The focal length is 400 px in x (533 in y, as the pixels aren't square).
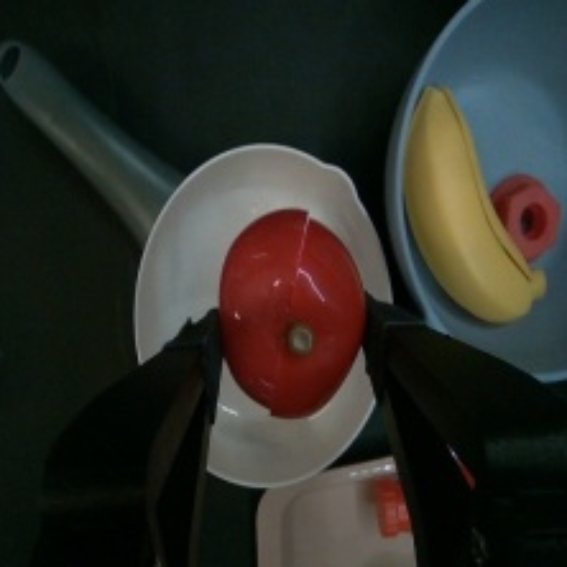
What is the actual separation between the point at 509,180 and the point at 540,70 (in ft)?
0.138

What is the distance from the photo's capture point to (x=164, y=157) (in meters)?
0.215

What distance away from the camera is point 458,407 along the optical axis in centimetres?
8.2

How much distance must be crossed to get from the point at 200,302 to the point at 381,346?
12.0 centimetres

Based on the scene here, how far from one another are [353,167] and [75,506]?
0.181 metres

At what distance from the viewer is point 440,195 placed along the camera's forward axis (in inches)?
7.53

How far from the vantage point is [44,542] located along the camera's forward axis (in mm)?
69

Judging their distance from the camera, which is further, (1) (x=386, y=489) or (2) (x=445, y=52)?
(1) (x=386, y=489)

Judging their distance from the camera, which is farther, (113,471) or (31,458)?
(31,458)

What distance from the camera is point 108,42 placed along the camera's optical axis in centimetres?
21.1

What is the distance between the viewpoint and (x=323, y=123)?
0.215 meters

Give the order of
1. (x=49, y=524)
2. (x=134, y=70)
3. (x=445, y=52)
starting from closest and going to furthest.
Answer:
(x=49, y=524)
(x=445, y=52)
(x=134, y=70)

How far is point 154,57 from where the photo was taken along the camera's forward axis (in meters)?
0.212

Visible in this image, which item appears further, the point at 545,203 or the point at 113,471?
the point at 545,203

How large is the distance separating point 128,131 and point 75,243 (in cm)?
5.5

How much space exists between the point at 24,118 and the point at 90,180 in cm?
5.3

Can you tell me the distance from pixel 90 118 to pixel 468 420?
19.7 centimetres

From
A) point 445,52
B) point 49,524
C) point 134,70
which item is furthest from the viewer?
point 134,70

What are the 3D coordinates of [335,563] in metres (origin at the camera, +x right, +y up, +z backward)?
(0.030, -0.119, -0.229)

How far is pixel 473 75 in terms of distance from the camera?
0.675 feet

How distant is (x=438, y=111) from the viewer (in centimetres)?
18.9

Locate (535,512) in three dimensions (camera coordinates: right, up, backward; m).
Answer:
(0.044, -0.030, -0.072)

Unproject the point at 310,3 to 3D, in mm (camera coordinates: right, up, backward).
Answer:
(14, 112, -212)
